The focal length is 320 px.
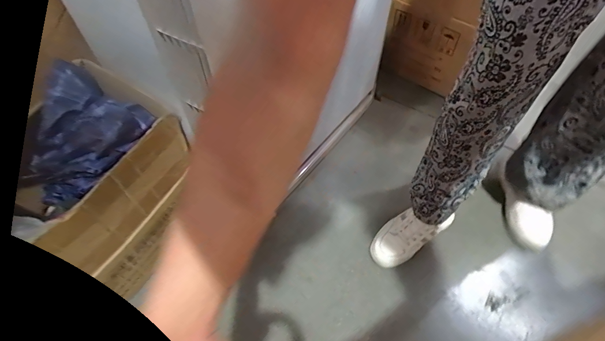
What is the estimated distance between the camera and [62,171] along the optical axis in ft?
1.87

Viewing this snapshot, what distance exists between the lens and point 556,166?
2.044ft

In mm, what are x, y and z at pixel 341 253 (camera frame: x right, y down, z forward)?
(90, 191, 746)

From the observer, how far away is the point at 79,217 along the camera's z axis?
19.01 inches

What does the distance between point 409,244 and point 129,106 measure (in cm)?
63.1

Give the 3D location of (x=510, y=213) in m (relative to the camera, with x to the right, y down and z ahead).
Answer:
(0.492, 0.102, 0.766)

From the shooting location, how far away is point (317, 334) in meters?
0.65

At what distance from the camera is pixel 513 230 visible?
2.475 feet

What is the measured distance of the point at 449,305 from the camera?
2.226 ft

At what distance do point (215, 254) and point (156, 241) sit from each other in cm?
51.4

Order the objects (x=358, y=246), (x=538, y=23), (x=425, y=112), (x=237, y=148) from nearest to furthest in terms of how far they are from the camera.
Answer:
(x=237, y=148), (x=538, y=23), (x=358, y=246), (x=425, y=112)

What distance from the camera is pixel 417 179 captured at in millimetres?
746

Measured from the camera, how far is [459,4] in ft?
2.73

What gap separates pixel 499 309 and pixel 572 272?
0.20 meters

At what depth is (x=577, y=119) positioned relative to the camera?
514 millimetres

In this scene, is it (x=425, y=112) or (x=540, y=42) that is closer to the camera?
(x=540, y=42)

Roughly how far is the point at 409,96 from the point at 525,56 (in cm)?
62.5

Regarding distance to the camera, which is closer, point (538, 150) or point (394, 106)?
point (538, 150)

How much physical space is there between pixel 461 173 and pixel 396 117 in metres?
0.46

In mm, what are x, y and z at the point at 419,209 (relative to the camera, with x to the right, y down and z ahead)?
(251, 83, 693)

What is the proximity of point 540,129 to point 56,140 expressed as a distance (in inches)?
34.66

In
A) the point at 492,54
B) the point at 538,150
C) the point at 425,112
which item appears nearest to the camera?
the point at 492,54

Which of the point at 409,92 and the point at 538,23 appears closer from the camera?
the point at 538,23
